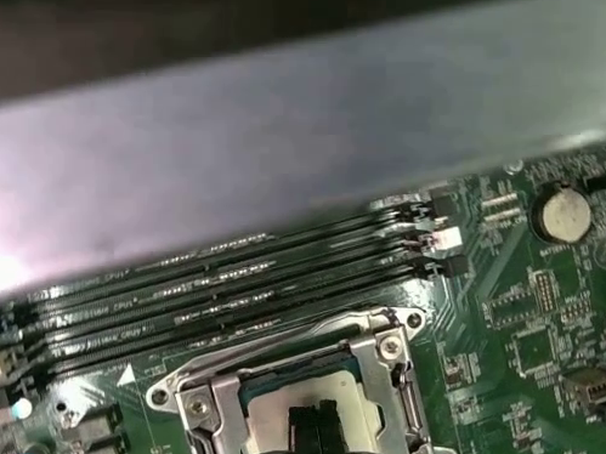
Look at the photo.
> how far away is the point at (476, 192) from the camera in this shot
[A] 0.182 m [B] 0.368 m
A
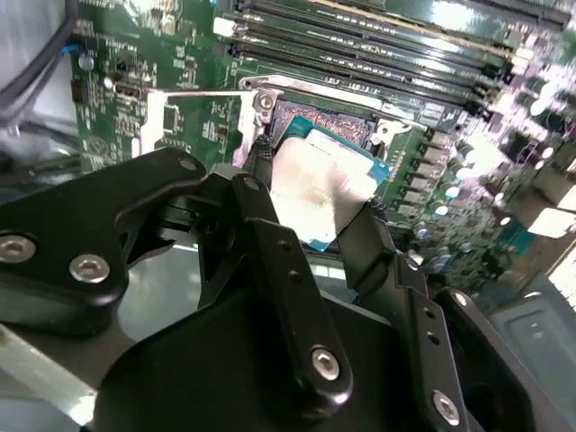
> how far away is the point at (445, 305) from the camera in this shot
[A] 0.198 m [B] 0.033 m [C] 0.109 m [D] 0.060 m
C
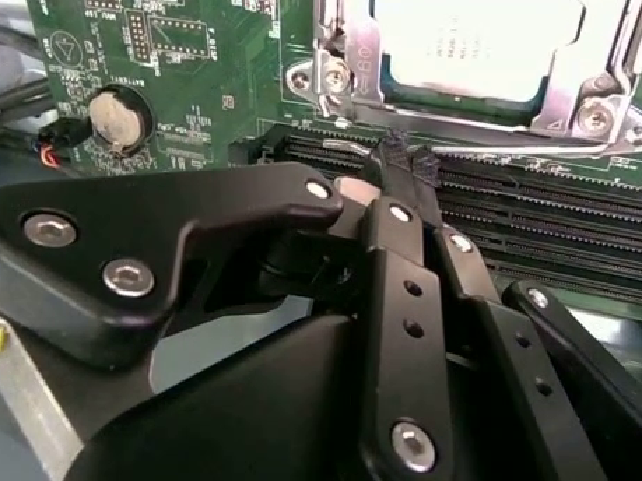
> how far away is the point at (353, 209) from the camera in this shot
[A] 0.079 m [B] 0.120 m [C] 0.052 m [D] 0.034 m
B
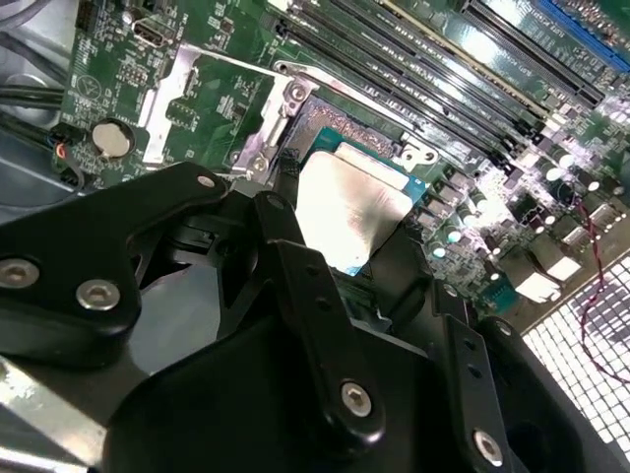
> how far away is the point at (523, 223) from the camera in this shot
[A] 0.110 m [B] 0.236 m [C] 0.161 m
B
